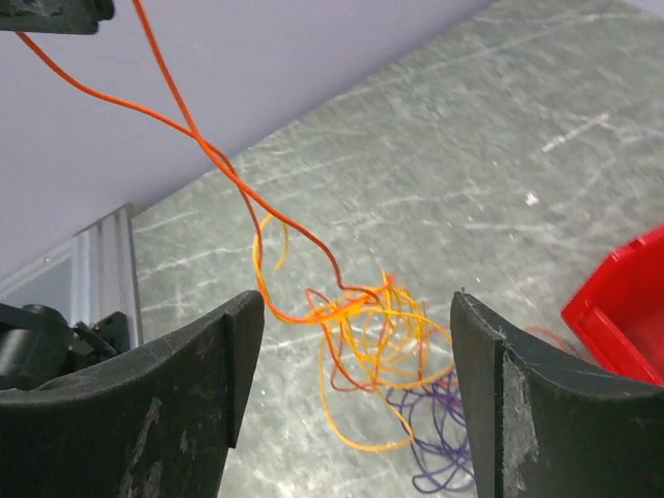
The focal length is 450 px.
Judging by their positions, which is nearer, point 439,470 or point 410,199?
point 439,470

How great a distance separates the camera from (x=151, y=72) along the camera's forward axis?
0.569 meters

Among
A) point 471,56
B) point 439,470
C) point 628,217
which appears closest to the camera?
point 439,470

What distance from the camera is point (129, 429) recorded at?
73 millimetres

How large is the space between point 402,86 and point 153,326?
0.433 metres

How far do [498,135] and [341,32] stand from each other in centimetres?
27.2

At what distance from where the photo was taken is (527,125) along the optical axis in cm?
47.8

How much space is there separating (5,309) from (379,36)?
21.35 inches

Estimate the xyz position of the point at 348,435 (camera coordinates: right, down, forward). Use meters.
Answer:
(0.014, 0.154, 0.373)

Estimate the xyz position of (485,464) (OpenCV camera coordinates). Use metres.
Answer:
(0.036, 0.051, 0.103)

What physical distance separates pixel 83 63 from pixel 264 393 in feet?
1.404

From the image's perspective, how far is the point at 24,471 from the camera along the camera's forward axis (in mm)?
57

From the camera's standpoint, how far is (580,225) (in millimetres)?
390

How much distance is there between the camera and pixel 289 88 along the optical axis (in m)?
0.642

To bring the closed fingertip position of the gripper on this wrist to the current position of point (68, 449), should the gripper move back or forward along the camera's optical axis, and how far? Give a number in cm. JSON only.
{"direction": "back", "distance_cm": 8.9}

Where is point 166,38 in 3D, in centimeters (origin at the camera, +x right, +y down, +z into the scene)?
(-19.5, -25.0, 55.0)

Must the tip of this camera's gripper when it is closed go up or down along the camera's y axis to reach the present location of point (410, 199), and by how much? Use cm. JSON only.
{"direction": "up", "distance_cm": 7.2}

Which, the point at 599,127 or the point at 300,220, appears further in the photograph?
the point at 300,220

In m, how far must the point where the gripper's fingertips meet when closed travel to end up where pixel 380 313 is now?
0.279

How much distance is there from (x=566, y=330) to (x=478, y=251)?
4.23 inches

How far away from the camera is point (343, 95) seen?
0.638 meters

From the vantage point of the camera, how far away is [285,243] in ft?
1.716

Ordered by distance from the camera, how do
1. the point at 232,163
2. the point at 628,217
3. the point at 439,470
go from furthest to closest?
the point at 232,163
the point at 628,217
the point at 439,470

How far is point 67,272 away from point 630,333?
0.673 meters

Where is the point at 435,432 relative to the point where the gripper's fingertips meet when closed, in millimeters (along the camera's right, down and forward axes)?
(73, 125, 197)

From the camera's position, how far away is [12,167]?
1.952 ft

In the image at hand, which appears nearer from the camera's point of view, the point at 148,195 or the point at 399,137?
the point at 399,137
